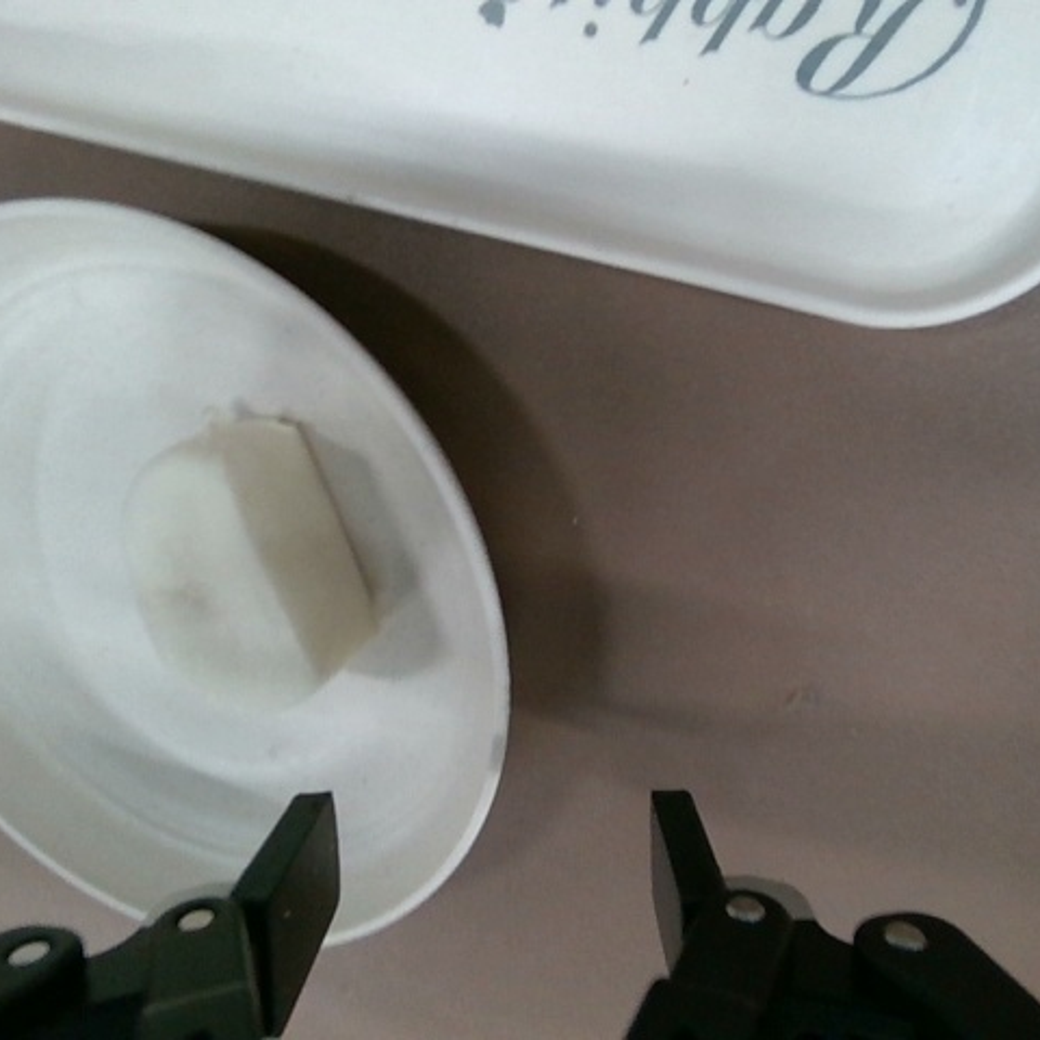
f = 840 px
The plate at (24,391), as compared with the bun at (252,568), is found further to the left in the image.
For the bun at (252,568) versus the plate at (24,391) in the camera frame, the vertical direction is down.
